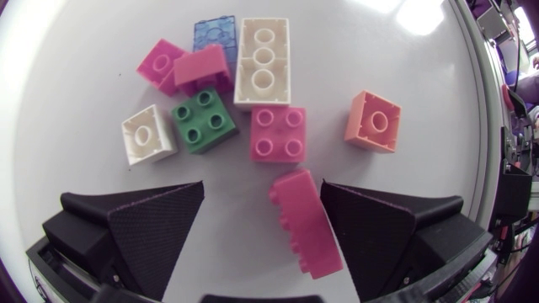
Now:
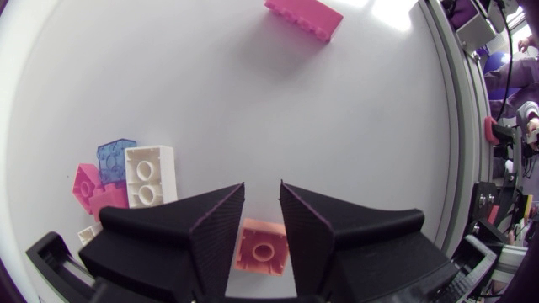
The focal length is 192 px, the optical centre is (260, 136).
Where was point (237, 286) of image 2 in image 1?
hidden
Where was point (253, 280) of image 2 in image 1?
[354, 179]
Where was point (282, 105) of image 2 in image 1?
[369, 26]
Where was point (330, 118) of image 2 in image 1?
[400, 43]
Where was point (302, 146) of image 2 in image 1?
[387, 55]
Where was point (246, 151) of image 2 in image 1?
[348, 48]
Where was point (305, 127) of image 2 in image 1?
[386, 44]
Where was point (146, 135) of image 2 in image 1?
hidden
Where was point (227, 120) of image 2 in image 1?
[331, 25]
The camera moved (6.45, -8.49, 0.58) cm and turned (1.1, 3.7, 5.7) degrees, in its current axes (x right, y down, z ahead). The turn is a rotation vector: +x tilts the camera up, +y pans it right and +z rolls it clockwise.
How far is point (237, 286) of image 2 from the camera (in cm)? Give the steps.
In image 1: hidden, so can't triangulate
Depth: about 11.5 cm
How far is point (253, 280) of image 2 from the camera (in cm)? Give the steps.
In image 1: (354, 179)
Lens distortion: too large to triangulate
Depth: about 11.7 cm
